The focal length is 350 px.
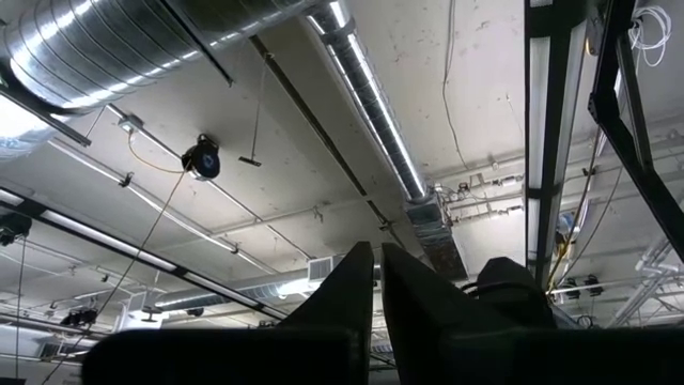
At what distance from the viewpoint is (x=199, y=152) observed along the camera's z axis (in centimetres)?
212.5

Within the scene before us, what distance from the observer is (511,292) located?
0.34 metres

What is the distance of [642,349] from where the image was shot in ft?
0.12

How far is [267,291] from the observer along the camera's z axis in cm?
340.6

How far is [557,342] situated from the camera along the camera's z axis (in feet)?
0.12
